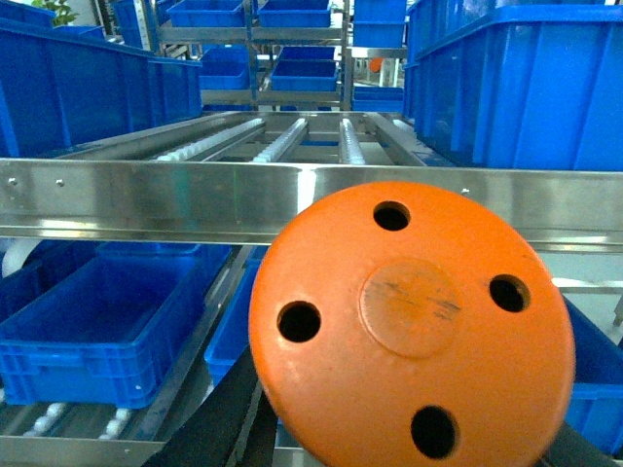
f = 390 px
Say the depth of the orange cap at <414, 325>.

Depth: 7.3 centimeters.

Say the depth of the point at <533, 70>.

Depth: 38.7 centimeters.

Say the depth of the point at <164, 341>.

Depth: 87.0 centimeters.

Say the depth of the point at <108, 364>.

Depth: 75.7 centimeters.

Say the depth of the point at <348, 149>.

Depth: 70.8 centimeters.

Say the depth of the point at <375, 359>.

Depth: 7.2 centimeters.

